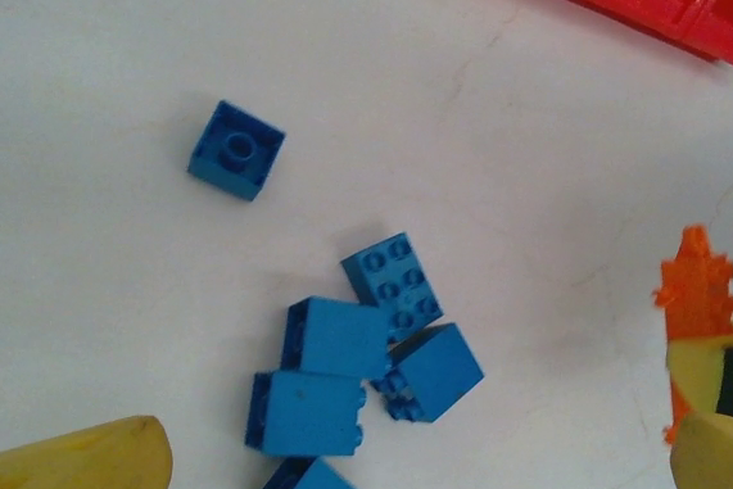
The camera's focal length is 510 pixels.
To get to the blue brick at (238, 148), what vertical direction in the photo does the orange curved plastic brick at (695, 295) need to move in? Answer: up
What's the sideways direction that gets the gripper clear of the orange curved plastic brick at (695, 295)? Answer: left
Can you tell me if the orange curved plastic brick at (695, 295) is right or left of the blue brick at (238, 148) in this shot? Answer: right
